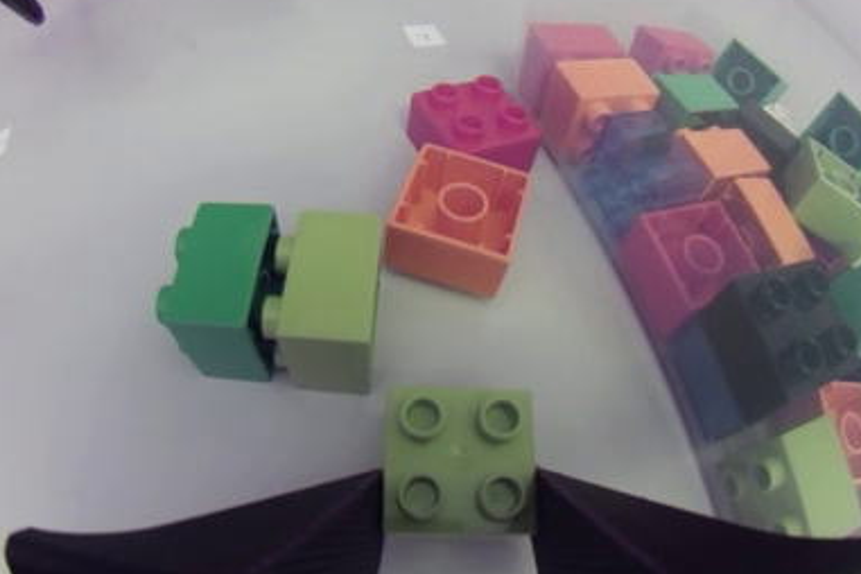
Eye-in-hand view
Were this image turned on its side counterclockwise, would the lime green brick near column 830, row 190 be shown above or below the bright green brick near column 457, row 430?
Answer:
above
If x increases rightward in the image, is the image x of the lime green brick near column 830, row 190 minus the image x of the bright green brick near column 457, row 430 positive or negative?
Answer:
positive
